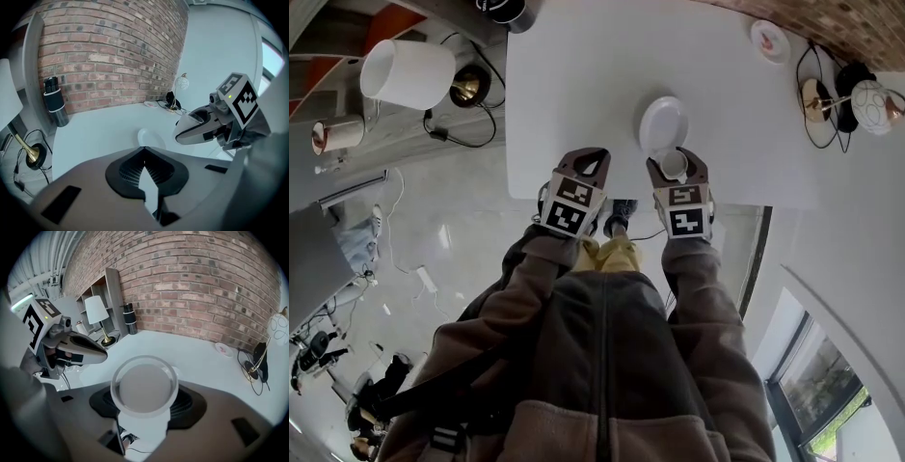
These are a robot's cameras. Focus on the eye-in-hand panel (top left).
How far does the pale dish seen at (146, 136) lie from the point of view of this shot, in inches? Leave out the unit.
13.0
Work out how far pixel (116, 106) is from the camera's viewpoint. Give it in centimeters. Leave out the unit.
53.3
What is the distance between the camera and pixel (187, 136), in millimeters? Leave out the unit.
119
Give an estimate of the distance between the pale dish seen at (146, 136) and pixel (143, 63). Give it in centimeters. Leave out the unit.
56.6
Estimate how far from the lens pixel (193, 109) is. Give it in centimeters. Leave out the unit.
87.6
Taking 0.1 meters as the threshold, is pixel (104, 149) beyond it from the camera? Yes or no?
yes
